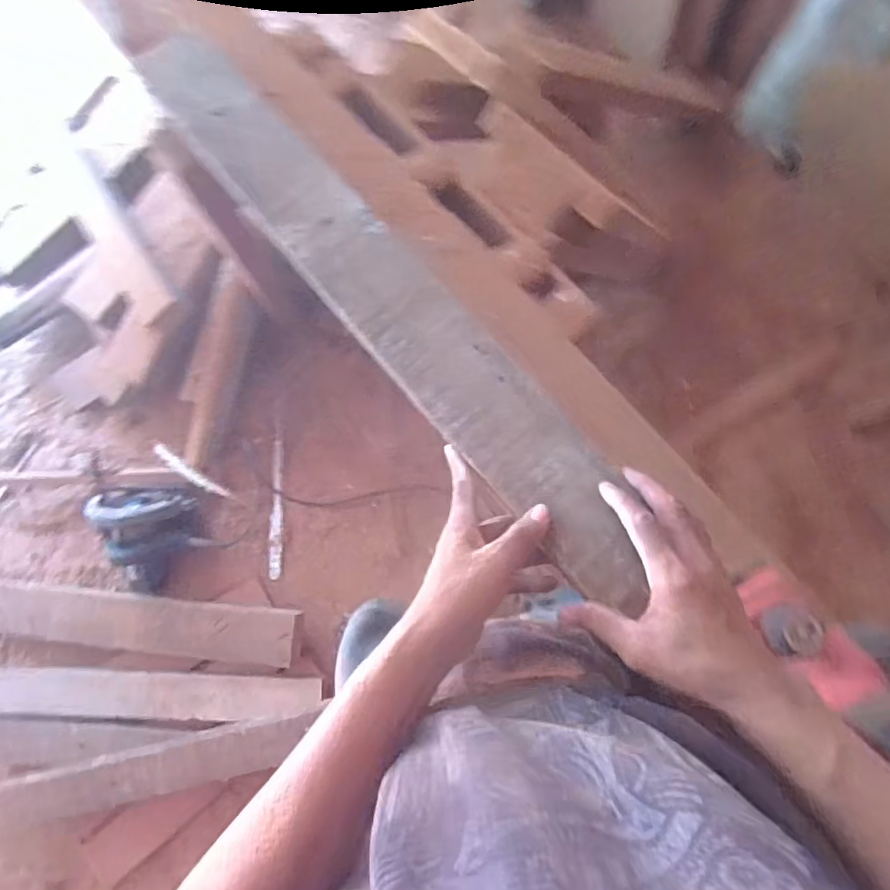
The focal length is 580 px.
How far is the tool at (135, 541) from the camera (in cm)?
125.6
